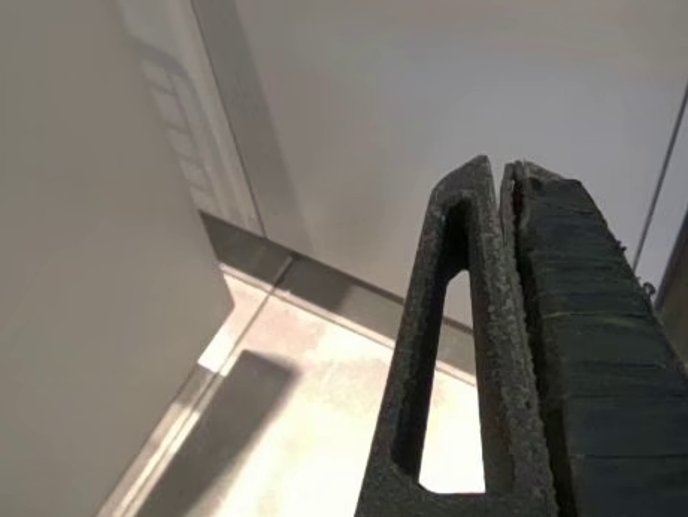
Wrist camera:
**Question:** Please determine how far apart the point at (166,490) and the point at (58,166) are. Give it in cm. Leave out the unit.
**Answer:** 35.5

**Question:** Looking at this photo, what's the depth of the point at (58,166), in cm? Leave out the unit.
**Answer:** 51.3

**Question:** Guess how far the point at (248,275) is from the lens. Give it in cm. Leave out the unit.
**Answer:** 84.2

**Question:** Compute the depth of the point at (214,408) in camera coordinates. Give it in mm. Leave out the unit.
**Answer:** 802

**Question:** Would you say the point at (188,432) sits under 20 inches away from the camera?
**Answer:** no

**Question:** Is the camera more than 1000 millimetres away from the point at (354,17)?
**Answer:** no

